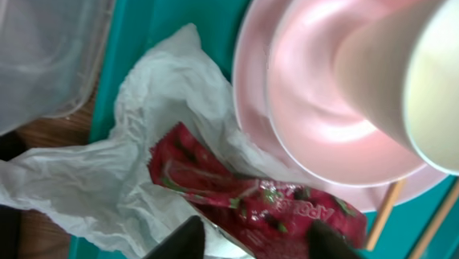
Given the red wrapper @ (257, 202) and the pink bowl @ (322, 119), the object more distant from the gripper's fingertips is the pink bowl.
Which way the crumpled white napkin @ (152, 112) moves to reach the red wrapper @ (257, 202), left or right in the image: right.
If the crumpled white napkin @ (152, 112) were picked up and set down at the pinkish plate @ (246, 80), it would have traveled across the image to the right.
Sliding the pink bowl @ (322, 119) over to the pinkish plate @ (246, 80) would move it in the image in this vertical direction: up.
